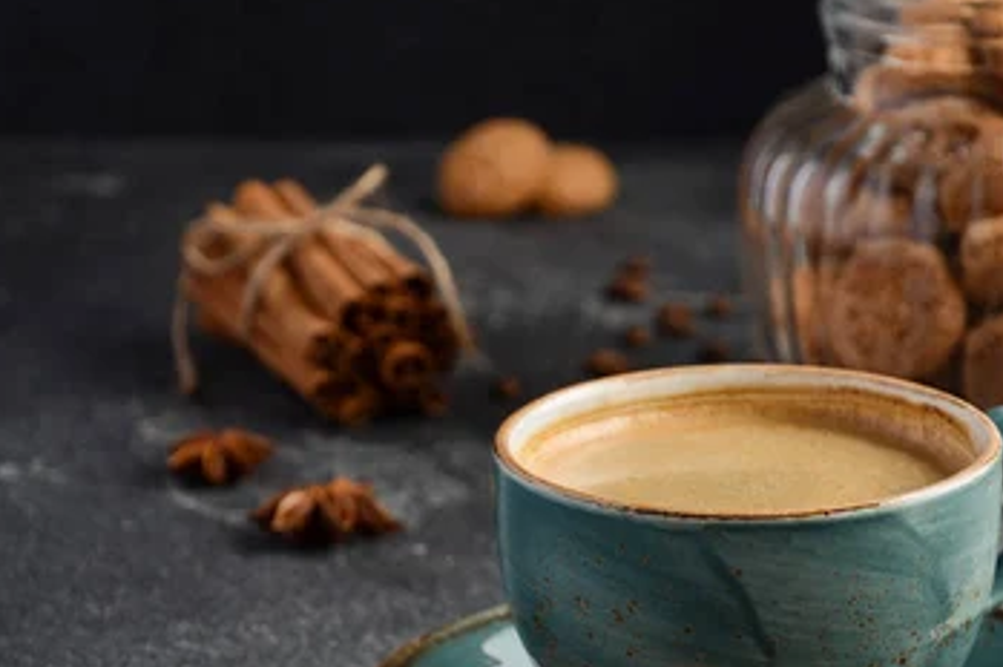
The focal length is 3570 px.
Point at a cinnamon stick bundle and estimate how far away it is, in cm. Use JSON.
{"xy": [323, 300], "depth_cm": 96.6}
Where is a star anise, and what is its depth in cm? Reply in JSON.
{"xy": [326, 513], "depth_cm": 84.0}
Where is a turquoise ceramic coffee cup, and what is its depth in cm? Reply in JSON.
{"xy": [771, 590], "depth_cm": 62.3}
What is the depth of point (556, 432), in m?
0.67
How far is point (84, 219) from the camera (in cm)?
117.9
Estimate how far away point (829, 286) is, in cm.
85.7
